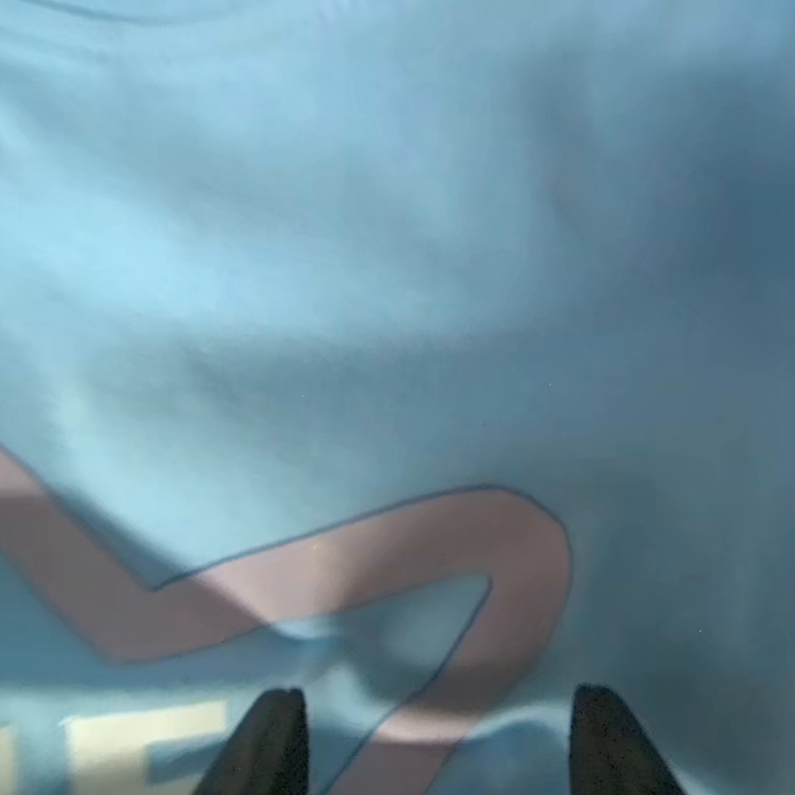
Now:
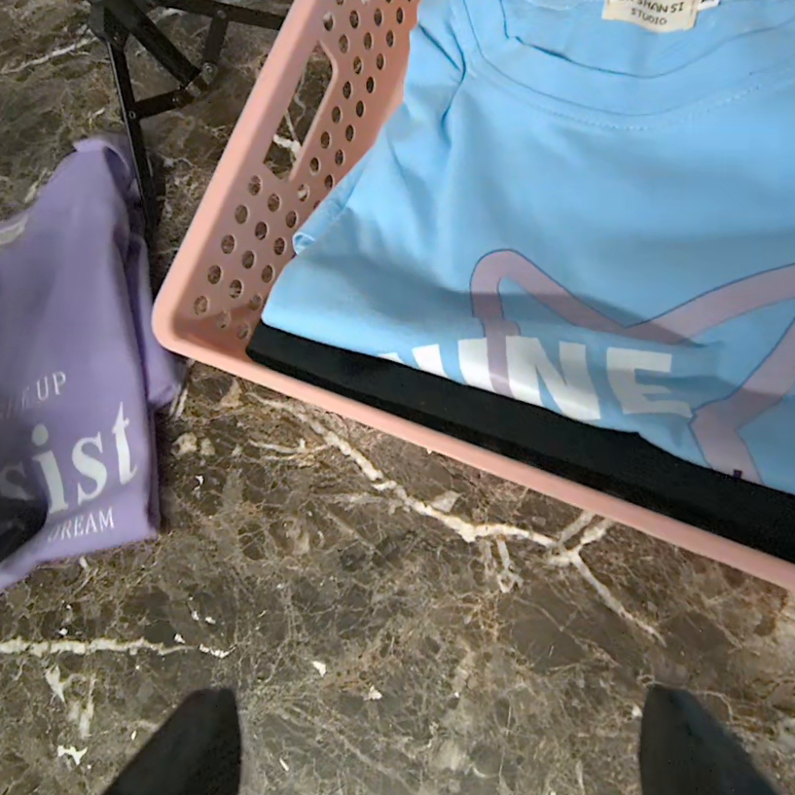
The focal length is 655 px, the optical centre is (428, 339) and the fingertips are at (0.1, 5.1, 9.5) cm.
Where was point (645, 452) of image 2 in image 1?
out of view
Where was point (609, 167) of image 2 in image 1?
[99, 160]
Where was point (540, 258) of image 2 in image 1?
out of view
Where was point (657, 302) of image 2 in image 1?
[224, 528]
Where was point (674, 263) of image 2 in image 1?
[264, 423]
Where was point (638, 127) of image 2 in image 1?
[157, 54]
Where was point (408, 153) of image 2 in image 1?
out of view
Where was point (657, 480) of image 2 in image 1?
out of view
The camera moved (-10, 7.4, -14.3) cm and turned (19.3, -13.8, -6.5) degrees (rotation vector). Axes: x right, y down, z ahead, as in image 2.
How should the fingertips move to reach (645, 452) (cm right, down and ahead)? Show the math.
Match in image 1: out of view, so can't triangulate
Estimated depth: about 20.8 cm
Right of the camera: about 6.9 cm
Down from the camera: about 3.4 cm
From the fingertips = (right, down, depth) - fingertips = (6.9, 3.4, 20.8) - (0.1, 5.1, 9.5) = (6.8, -1.7, 11.3) cm
Between the fingers? no
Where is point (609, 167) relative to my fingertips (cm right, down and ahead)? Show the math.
Match in image 1: (99, 160)
Lens distortion: small
Corrected for the turn = (99, 160) rotated by (-19.3, 13.8, 6.5) degrees = (295, 367)
Parallax in x = 295 - 609 = -314 px
Pixels from centre = 295 - 428 = -133 px
Depth = (focal length * move right - pixels from centre * move ahead) / parallax = (655 * (-10) - (-133) * (-14.3)) / (-314) = (-6550 - 1901.9) / (-314) = -8451.9 / (-314) = 26.9 cm
Right of the camera: about 7.5 cm
Down from the camera: about -6.6 cm
From the fingertips = (right, down, depth) - fingertips = (7.5, -6.6, 26.9) - (0.1, 5.1, 9.5) = (7.4, -11.7, 17.4) cm
Between the fingers? no
